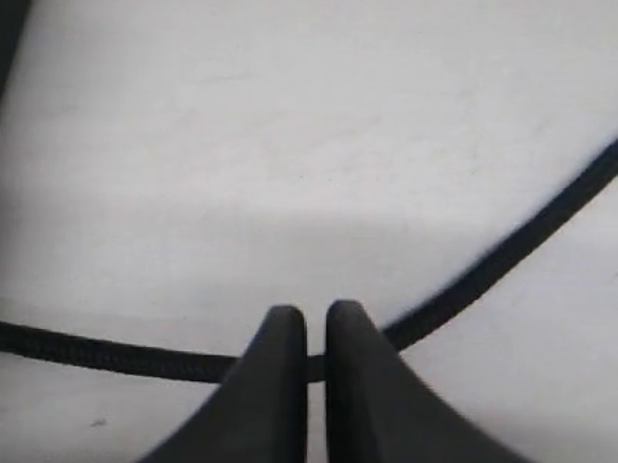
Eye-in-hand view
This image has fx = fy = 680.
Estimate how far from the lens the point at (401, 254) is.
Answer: 7.0 inches
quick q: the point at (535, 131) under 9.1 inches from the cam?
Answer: yes
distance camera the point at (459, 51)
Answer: 7.2 inches
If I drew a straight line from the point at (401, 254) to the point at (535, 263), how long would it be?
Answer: 1.3 inches
